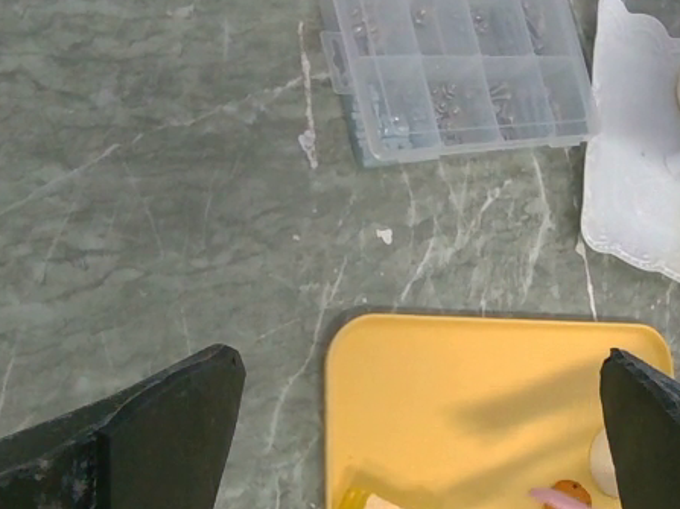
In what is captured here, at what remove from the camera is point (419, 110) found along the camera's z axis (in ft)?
1.455

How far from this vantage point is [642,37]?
1.940ft

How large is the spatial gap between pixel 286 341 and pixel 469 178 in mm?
188

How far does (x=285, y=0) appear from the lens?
0.467 meters

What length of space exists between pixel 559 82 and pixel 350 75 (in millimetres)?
172

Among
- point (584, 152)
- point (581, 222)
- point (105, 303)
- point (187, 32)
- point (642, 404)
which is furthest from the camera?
point (584, 152)

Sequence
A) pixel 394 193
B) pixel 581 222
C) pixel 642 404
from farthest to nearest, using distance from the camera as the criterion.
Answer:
pixel 581 222, pixel 394 193, pixel 642 404

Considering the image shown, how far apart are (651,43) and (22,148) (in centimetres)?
53.1

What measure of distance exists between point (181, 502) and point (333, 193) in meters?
0.341

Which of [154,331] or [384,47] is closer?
[154,331]

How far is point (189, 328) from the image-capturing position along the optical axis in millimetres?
397

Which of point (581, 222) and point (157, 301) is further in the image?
point (581, 222)

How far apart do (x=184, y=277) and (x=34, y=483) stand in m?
0.327

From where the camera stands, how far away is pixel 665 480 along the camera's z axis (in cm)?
9.7

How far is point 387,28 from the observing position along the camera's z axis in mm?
446

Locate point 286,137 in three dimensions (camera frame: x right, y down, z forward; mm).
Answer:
(-33, -76, 446)

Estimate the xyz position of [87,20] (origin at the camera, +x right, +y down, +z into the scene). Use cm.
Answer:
(-14.4, -13.6, 41.5)

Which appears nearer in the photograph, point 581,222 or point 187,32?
point 187,32

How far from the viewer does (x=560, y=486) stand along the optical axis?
0.461 meters

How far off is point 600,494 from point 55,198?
42.2 cm

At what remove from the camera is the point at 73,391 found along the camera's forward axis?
37.0 centimetres

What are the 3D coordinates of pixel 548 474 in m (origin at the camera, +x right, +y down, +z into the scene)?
(0.153, 0.163, 0.461)

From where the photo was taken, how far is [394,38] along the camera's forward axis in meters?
0.446
